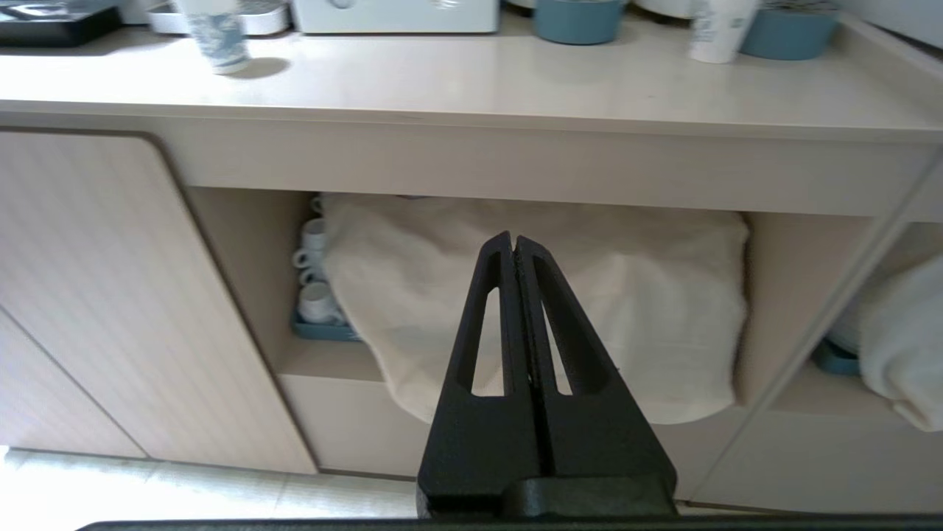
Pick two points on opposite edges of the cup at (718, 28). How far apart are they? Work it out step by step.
Actual size ~ 6.2 cm
Edges: (692, 25), (746, 33)
Apparent size = sqrt((746 - 692)**2 + (33 - 25)**2) = 55 px
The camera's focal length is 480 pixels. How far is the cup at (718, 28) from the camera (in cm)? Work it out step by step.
Distance from the camera = focal length * actual size / apparent size = 480 * 6.2 / 55 = 54.1 cm
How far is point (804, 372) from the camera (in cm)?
83.0
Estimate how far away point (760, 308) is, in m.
0.753
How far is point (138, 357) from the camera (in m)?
0.821
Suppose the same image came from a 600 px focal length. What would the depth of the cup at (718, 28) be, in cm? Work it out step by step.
Distance from the camera = focal length * actual size / apparent size = 600 * 6.2 / 55 = 67.6 cm
